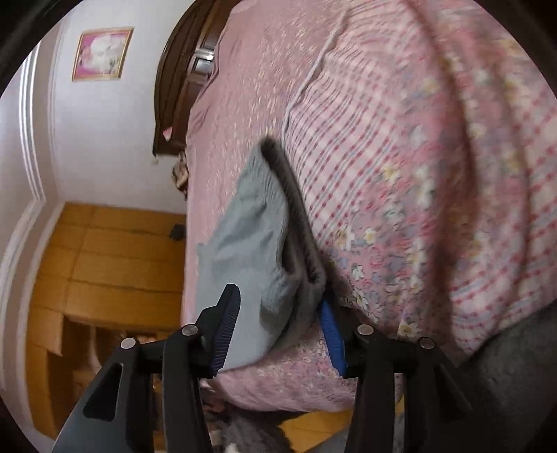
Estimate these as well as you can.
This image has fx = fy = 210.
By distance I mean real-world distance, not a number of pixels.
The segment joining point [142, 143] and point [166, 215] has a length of 1.14 m.
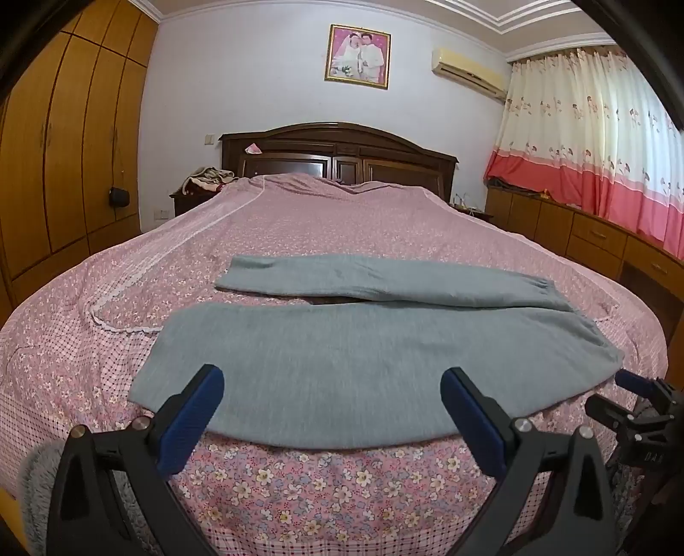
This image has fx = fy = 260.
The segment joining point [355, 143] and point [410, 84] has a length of 0.90 m.
